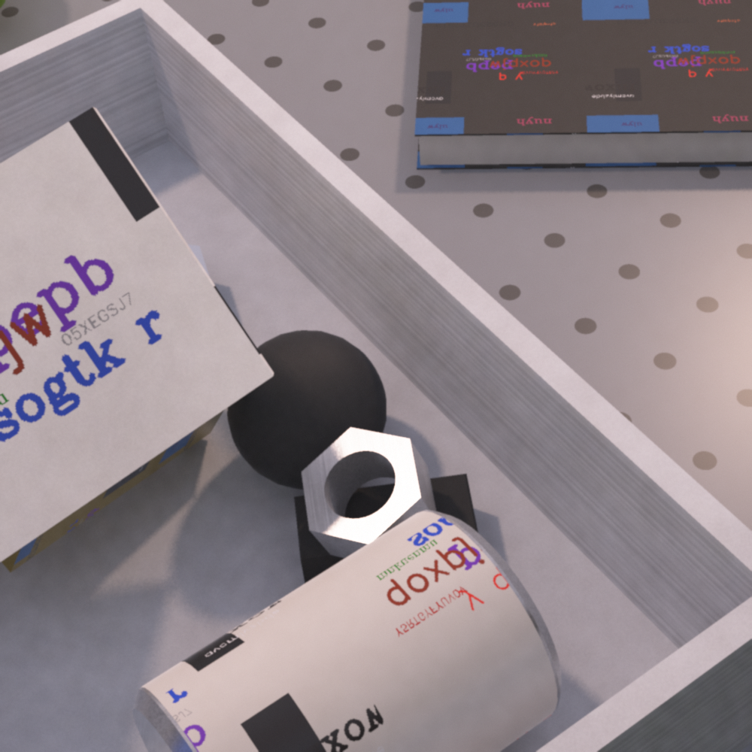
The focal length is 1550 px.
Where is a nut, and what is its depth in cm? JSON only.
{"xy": [353, 470], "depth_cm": 52.3}
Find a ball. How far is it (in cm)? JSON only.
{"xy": [305, 404], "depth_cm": 52.4}
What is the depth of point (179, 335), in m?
0.473
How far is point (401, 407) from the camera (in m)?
0.587
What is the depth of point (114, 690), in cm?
51.6
